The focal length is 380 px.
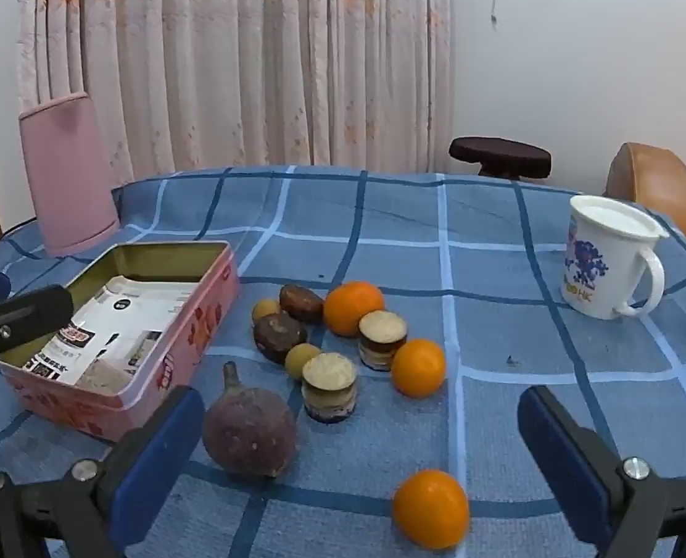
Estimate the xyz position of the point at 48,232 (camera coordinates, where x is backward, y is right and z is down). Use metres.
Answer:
(-0.433, -0.439, -0.070)

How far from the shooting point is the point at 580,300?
0.989 feet

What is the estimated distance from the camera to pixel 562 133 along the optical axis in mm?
2015

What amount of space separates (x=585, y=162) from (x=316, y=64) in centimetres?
177.7

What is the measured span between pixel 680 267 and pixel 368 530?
0.40 m

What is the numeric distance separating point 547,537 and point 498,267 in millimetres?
285

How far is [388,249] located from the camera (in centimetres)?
41.8

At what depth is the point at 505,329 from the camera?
0.29m

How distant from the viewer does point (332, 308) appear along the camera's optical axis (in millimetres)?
282

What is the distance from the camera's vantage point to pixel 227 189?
513 millimetres

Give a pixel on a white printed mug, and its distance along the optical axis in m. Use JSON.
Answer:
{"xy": [608, 258], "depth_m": 0.264}

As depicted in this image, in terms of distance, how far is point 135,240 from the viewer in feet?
1.54

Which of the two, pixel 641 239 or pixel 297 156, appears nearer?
pixel 641 239

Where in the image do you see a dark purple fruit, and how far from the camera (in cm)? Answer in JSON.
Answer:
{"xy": [248, 431], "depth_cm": 16.5}

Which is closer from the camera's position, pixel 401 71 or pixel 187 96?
pixel 187 96

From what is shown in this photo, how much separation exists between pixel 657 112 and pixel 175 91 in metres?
2.53

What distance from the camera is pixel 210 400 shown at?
0.23 metres

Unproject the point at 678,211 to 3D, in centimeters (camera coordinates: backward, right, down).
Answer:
(-85.3, 109.2, -22.6)

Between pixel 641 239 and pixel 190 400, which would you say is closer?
pixel 190 400

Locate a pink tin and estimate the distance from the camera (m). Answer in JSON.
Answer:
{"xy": [198, 335], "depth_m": 0.265}
